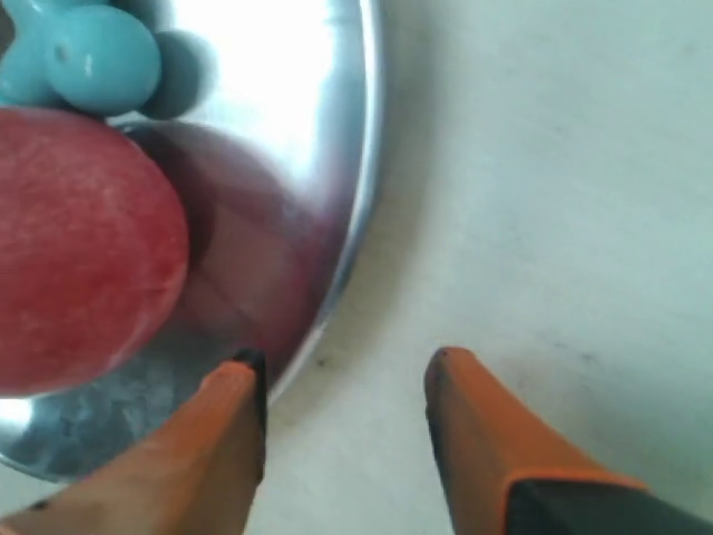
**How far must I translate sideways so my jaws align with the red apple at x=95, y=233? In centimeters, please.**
left: 6.4 centimeters

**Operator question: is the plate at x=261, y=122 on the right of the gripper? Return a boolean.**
false

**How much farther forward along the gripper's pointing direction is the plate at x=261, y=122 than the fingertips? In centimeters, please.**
6.5 centimeters

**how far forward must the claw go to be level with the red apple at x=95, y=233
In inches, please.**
1.1 inches

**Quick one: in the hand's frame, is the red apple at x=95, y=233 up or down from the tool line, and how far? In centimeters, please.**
up: 2.6 centimeters

